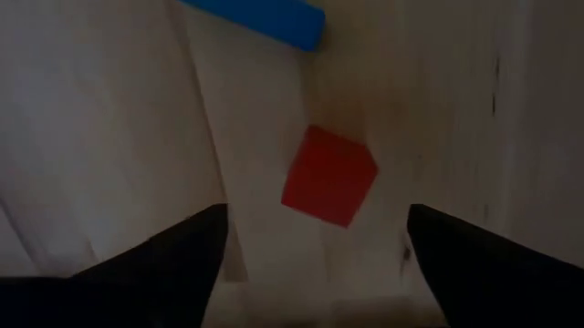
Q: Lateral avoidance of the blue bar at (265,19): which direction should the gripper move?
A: right
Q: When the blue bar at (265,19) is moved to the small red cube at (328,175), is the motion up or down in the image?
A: down
